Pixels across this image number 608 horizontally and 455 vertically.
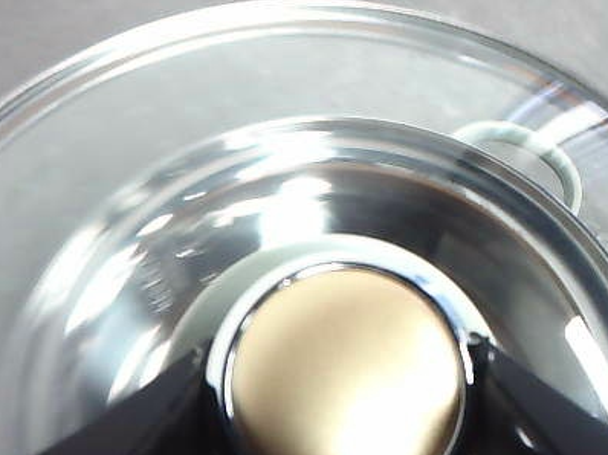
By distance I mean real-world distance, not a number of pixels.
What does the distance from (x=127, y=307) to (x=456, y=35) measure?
0.118 meters

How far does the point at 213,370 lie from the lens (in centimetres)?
11.0

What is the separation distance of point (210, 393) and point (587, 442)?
61 millimetres

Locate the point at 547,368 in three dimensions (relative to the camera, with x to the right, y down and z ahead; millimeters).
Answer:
(63, 37, 178)

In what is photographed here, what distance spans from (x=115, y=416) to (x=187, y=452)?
0.017 metres

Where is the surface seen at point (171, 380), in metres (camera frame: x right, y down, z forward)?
(-0.021, 0.024, 0.112)

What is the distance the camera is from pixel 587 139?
20.3 centimetres

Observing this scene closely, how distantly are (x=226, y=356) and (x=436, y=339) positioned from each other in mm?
33

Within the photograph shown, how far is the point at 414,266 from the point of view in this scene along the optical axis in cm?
11.6

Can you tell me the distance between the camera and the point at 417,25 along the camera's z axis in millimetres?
194

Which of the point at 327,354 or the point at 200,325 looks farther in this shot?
the point at 200,325

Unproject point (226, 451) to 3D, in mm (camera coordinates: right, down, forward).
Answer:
(-12, 34, 108)

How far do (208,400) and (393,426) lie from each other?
3.4 cm

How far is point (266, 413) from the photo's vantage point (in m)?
0.106

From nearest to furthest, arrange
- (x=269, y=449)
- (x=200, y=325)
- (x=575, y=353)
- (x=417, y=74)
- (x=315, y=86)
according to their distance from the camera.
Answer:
(x=269, y=449) < (x=200, y=325) < (x=575, y=353) < (x=315, y=86) < (x=417, y=74)

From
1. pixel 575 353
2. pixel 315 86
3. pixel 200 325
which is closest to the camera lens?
pixel 200 325

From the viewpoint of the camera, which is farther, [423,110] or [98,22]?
[98,22]

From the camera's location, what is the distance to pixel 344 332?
0.110 meters

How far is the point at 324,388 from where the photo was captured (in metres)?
0.106

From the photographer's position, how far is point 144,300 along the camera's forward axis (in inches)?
7.30

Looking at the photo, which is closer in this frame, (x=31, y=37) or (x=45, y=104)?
(x=45, y=104)

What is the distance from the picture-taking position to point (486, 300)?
0.613 ft

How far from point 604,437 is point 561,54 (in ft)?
1.632
